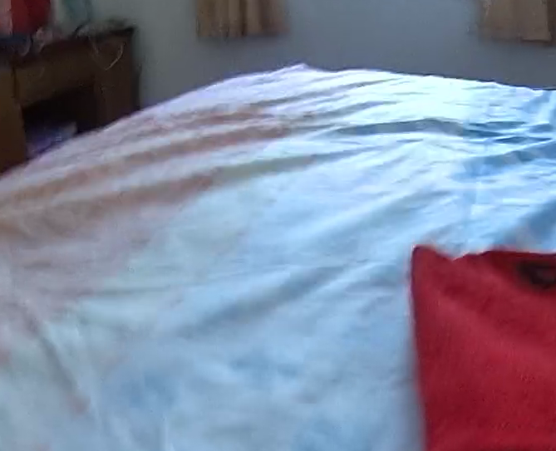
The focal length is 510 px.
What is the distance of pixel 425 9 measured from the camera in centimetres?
184.6

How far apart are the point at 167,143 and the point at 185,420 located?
1.330ft

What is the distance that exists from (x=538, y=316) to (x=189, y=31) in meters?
2.183

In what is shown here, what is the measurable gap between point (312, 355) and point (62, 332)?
5.41 inches

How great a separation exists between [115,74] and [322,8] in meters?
0.909

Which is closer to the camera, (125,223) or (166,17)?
(125,223)

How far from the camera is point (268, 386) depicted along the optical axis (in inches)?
8.21

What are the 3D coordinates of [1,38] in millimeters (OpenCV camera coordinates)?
(-949, -703, 1503)

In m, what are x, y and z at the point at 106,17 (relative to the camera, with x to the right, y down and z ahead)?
(-0.816, -1.042, 2.219)

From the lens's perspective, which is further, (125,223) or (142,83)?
(142,83)

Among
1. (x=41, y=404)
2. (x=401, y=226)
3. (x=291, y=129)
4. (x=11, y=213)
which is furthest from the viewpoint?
(x=291, y=129)

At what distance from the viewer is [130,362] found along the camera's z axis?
229mm

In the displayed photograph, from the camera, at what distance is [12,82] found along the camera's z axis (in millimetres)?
1536

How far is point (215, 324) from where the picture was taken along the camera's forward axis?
254 millimetres

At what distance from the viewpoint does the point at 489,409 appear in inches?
5.85

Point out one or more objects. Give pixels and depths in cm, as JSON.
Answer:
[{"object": "bed sheet", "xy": [181, 361], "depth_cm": 22.8}]

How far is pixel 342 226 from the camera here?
359mm

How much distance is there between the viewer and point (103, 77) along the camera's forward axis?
2.022m
